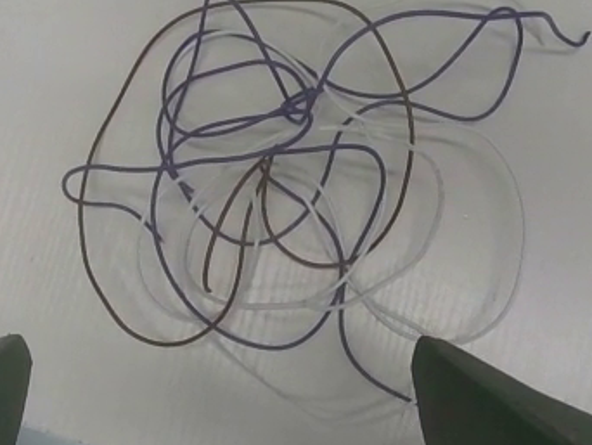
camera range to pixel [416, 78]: 307 mm.
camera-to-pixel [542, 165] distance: 299 mm.
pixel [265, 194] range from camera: 294 mm.
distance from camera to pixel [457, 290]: 288 mm.
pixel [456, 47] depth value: 310 mm.
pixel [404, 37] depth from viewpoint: 312 mm.
